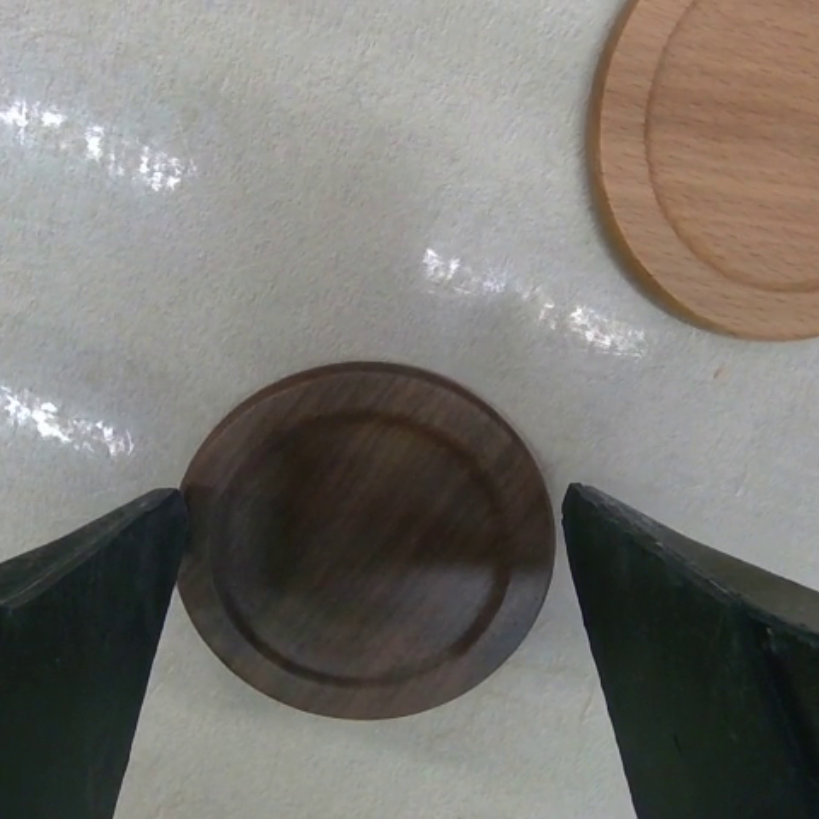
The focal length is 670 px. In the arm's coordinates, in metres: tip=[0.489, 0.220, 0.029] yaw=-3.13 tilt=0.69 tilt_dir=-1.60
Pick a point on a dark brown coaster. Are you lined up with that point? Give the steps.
Dark brown coaster: at (365, 538)
Where the gripper would land if it went straight down: (368, 495)
Error right in the image ≈ -0.001 m
Error up in the image ≈ -0.011 m
Image right, in the arm's axes = (cos(yaw), sin(yaw)) = (cos(-3.13), sin(-3.13)) = (-1.000, -0.012)
Image up, in the arm's axes = (-sin(yaw), cos(yaw)) = (0.012, -1.000)
Move = error right × image right + error up × image up = -0.001 × (-1.000, -0.012) + (-0.011) × (0.012, -1.000) = (0.001, 0.011) m
Goal = tip + move = (0.489, 0.220) + (0.001, 0.011) = (0.490, 0.231) m
Distance to move = √(0.001² + 0.011²) = 0.011 m
Lined up (within 0.02 m)? 0.011 < 0.02, so yes
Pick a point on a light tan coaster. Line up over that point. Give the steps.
Light tan coaster: at (763, 162)
Where the gripper would land if it went straight down: (368, 495)
Error right in the image ≈ 0.083 m
Error up in the image ≈ 0.073 m
Image right, in the arm's axes = (cos(yaw), sin(yaw)) = (cos(-3.13), sin(-3.13)) = (-1.000, -0.012)
Image up, in the arm's axes = (-sin(yaw), cos(yaw)) = (0.012, -1.000)
Move = error right × image right + error up × image up = 0.083 × (-1.000, -0.012) + 0.073 × (0.012, -1.000) = (-0.082, -0.074) m
Goal = tip + move = (0.489, 0.220) + (-0.082, -0.074) = (0.407, 0.146) m
Distance to move = √((-0.082)² + (-0.074)²) = 0.110 m
Already lined up (within 0.02 m)? 0.110 ≥ 0.02, so no
